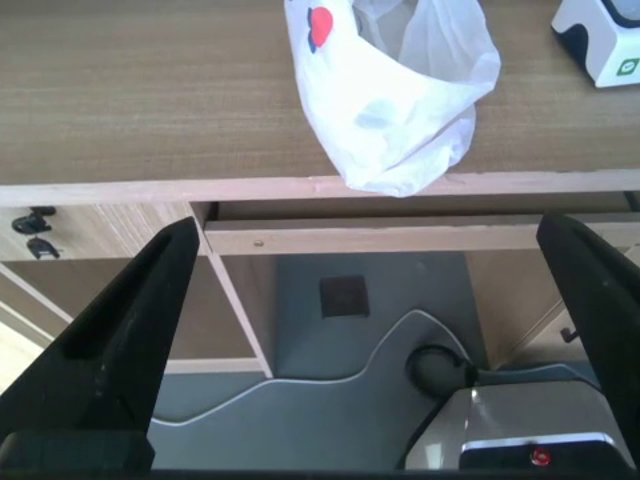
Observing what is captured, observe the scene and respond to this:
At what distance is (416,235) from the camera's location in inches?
19.47

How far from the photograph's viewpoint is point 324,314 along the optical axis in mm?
1067

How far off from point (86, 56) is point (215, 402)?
0.739 meters

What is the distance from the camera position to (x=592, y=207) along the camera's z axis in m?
0.494

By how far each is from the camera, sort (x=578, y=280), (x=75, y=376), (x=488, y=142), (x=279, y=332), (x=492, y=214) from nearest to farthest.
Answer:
1. (x=75, y=376)
2. (x=578, y=280)
3. (x=488, y=142)
4. (x=492, y=214)
5. (x=279, y=332)

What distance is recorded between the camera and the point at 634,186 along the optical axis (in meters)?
0.398

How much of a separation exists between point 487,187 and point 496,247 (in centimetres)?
15.1

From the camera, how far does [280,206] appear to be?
48.7cm

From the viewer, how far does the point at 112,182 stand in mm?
382

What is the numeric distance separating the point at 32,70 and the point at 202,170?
25.6cm

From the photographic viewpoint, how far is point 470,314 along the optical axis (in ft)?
3.475

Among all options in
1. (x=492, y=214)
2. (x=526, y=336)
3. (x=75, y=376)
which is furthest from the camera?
(x=526, y=336)

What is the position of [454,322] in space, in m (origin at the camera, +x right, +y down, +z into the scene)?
(0.325, 0.201, 1.049)

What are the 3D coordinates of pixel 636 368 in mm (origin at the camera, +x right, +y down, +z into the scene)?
(65, 26, 87)

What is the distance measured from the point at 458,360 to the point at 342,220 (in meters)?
0.665

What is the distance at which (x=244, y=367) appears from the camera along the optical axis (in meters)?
0.967

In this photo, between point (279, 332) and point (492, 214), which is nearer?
point (492, 214)

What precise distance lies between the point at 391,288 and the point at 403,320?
8.9 cm

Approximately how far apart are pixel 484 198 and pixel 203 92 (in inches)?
12.51

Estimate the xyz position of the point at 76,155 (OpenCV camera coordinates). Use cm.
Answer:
(-22.3, -7.7, 40.1)

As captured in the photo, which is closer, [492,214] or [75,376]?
[75,376]

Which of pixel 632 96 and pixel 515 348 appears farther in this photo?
pixel 515 348

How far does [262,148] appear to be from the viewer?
1.321 feet
